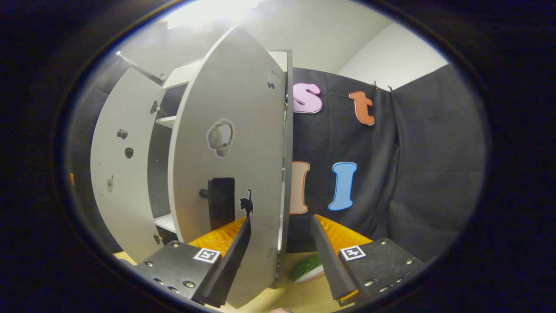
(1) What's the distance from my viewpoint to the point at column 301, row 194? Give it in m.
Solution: 0.714 m
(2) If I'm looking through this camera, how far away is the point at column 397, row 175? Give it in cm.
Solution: 71.3 cm
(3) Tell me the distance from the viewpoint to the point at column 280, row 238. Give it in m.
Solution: 0.326 m
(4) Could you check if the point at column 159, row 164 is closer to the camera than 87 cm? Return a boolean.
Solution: true
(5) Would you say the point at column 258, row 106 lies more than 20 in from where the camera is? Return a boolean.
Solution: false
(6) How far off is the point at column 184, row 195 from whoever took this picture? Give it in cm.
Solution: 10.9 cm
